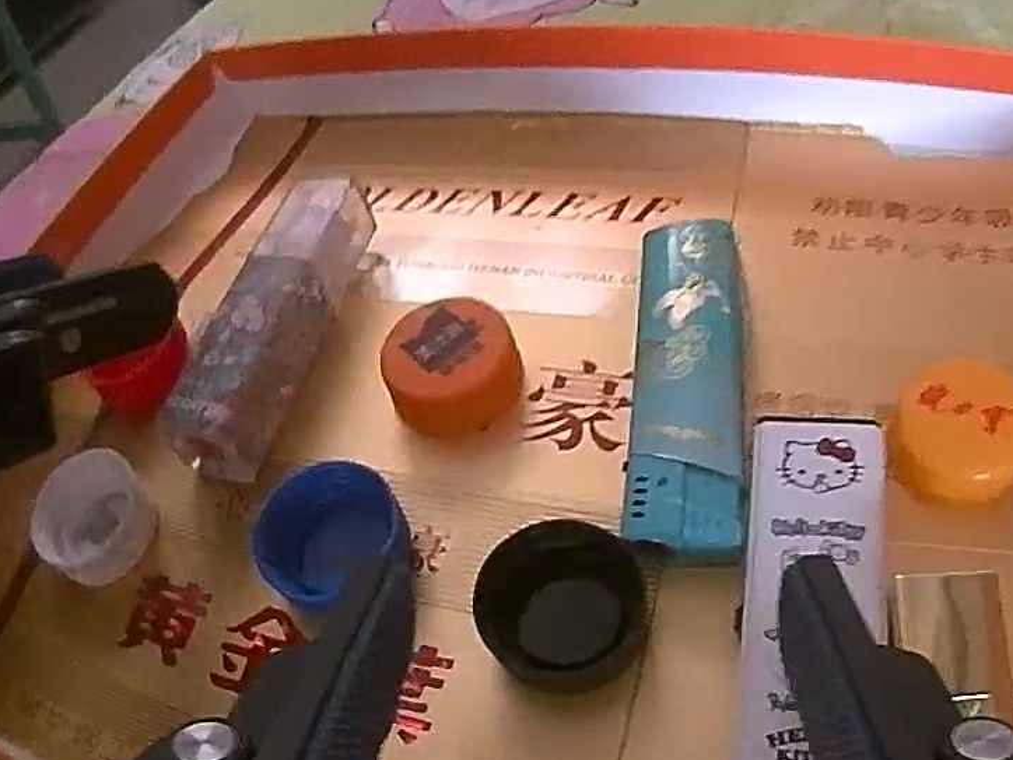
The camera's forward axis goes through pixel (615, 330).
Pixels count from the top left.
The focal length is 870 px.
Write the position of the teal lighter relative to the camera as x, y, z, in meters, using the axes x right, y down, z forward.
[0.015, 0.017, 0.159]

